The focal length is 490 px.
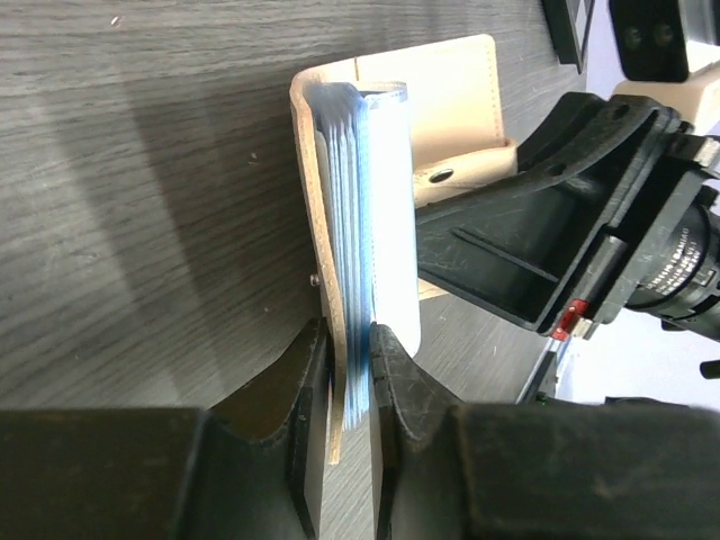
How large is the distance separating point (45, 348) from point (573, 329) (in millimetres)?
186

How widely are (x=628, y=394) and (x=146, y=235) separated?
2.735ft

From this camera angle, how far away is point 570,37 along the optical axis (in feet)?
1.414

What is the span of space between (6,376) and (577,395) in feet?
2.677

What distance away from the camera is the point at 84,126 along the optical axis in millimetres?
112

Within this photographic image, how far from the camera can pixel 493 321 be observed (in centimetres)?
39.2

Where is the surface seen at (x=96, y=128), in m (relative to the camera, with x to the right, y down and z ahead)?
(-0.063, -0.034, 0.115)

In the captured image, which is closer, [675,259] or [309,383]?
[309,383]

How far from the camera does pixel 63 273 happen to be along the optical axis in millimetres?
112

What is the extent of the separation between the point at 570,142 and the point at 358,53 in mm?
94

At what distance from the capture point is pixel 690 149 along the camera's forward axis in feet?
0.581

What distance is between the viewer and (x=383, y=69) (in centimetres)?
17.8

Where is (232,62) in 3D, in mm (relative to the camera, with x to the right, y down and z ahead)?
(-39, -63, 147)

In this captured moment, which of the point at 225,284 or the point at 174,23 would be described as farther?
the point at 225,284

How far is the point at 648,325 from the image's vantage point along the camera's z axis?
28.39 inches

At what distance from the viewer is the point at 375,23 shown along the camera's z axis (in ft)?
0.683
